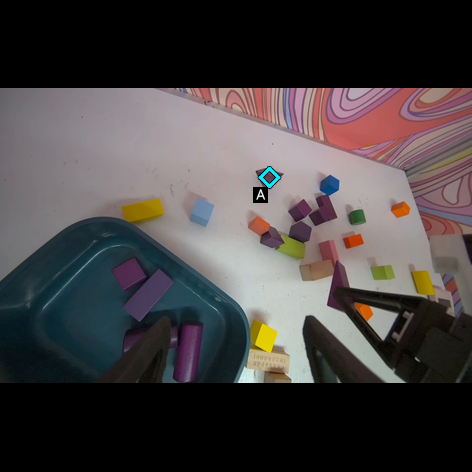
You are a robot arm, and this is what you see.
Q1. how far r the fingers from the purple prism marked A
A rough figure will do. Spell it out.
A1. Two hundred ninety-five millimetres.

